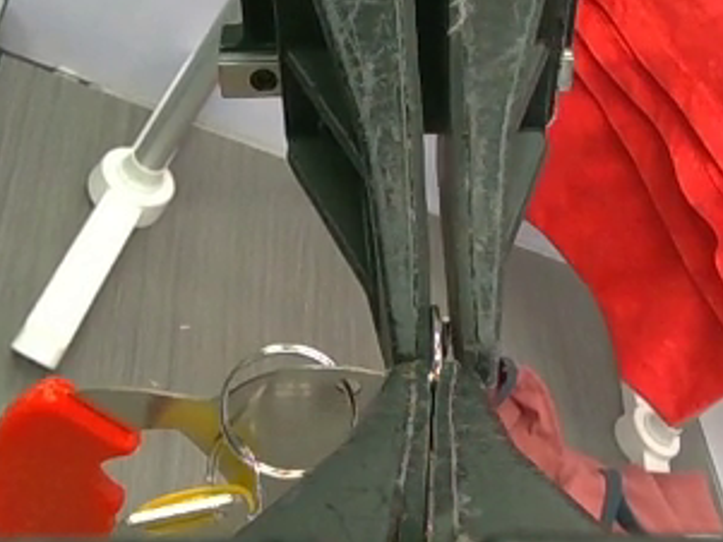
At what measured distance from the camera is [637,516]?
0.73m

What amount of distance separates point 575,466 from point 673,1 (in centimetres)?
36.8

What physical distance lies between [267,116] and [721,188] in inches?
17.49

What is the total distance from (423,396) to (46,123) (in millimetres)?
680

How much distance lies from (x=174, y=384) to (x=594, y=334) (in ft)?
1.49

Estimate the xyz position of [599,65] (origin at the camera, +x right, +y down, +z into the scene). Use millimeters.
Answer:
(165, -142, 640)

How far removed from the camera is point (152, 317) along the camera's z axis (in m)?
0.68

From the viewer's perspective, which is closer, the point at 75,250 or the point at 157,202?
the point at 75,250

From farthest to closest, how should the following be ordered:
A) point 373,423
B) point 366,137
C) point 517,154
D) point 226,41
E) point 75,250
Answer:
point 75,250 → point 226,41 → point 517,154 → point 366,137 → point 373,423

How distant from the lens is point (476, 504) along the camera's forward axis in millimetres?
88

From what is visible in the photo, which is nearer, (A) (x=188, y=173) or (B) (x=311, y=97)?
(B) (x=311, y=97)

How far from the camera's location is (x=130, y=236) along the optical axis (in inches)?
28.25

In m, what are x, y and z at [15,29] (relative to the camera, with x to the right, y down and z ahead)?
(-0.292, -0.205, 0.827)

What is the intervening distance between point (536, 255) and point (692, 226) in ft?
1.13

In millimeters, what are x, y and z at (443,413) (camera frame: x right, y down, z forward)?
(10, 18, 119)

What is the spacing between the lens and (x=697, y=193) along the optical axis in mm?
598

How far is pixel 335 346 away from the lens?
74.9cm

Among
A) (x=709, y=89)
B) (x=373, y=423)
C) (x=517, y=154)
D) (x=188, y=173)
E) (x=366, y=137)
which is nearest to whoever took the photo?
(x=373, y=423)

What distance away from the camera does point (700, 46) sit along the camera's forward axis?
593 millimetres

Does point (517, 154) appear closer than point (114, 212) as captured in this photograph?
Yes

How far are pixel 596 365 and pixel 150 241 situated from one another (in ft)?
1.44

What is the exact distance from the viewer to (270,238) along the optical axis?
0.79 meters

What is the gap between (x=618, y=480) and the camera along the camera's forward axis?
729 mm
